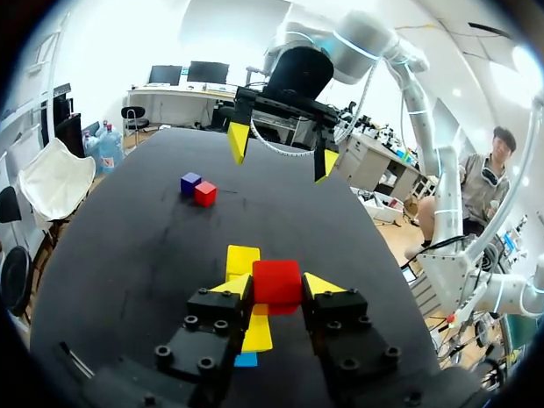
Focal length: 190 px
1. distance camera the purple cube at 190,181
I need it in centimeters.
Around 32.4cm.
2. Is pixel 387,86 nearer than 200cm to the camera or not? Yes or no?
No.
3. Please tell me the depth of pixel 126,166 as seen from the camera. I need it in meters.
Around 0.350m.
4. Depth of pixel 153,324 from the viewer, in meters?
Around 0.147m.
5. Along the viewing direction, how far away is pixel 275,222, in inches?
Around 13.7in.
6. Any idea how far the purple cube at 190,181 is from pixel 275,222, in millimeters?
Around 179mm.
